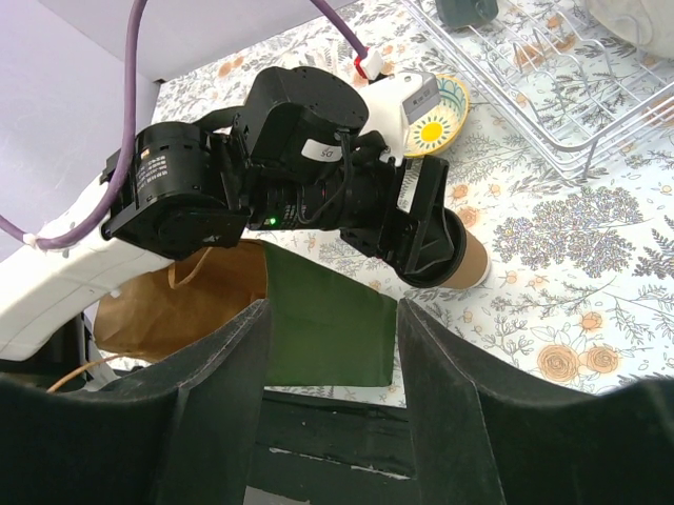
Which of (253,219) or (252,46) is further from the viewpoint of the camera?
(252,46)

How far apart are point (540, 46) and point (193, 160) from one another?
0.52 metres

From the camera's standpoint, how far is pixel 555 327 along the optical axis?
0.45 meters

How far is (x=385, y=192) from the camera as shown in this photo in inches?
13.30

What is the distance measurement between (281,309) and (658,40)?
1.489 feet

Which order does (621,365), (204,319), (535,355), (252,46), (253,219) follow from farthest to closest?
(252,46)
(204,319)
(535,355)
(621,365)
(253,219)

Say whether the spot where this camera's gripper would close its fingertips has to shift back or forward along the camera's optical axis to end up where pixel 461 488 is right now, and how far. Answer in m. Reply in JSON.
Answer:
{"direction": "back", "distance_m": 0.076}

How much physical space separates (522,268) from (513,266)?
0.01m

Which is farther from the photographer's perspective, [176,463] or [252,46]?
[252,46]

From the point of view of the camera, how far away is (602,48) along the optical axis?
0.51 m

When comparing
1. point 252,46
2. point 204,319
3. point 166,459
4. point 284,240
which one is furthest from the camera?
point 252,46

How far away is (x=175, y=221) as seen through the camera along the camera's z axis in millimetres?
253

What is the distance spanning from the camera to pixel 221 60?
94.1 centimetres

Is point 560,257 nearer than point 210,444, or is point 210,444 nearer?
point 210,444

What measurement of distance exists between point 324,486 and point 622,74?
0.62m

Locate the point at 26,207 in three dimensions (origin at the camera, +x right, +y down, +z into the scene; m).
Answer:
(-0.614, -0.098, 0.809)

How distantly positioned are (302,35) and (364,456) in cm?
76.1

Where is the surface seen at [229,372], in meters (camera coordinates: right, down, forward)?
(-0.024, 0.026, 0.091)

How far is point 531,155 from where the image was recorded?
0.52m

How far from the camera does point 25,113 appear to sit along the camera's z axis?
0.82 m

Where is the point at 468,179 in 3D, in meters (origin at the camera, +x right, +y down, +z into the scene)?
(0.174, -0.104, 0.550)

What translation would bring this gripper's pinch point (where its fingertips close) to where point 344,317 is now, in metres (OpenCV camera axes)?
(0.009, 0.043, 0.279)

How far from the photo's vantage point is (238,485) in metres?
0.10

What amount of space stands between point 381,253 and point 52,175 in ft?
2.70

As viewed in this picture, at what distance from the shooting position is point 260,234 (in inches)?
28.04

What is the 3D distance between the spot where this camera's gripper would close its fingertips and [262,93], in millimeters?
155

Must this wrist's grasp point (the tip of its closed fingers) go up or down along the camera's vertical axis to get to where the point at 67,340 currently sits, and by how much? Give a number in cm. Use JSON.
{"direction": "down", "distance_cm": 5.9}
